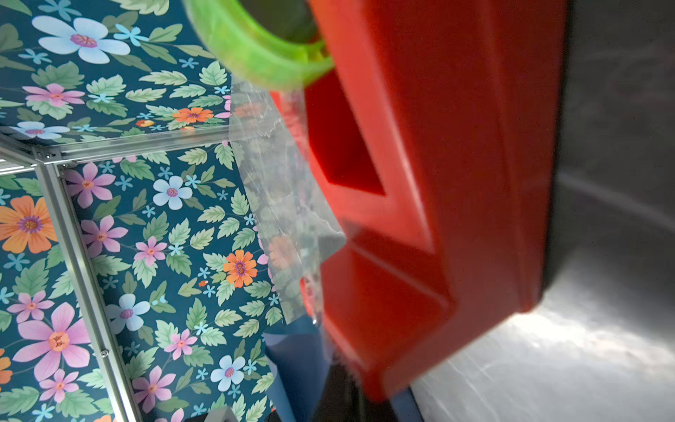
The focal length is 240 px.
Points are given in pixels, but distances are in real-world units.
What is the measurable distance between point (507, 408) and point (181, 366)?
81.9cm

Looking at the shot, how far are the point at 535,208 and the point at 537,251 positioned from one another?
14 mm

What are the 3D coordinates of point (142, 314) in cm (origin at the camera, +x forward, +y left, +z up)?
(60.8, 54.8, -26.8)

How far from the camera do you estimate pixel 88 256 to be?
56.7 centimetres

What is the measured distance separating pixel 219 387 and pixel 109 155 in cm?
65.1

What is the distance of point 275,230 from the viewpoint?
1.479 feet

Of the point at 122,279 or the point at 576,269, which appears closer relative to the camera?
the point at 576,269

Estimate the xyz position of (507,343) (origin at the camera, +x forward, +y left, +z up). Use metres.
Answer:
(0.099, -0.064, -0.055)

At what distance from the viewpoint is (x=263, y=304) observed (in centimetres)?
74.6

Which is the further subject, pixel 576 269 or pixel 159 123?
pixel 159 123

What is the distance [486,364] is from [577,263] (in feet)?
0.220

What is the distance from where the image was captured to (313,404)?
0.477 feet

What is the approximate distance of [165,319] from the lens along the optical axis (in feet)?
2.064

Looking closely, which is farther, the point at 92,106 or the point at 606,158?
the point at 92,106

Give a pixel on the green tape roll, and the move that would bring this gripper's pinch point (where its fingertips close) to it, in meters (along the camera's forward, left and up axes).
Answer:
[256, 62], offset (-0.043, 0.020, 0.079)

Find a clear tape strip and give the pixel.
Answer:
[284,204]

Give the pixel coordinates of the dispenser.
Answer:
[456, 182]

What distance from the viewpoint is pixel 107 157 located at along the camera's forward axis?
595mm

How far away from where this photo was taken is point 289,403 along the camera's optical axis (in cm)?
14.6

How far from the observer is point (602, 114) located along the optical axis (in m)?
0.059
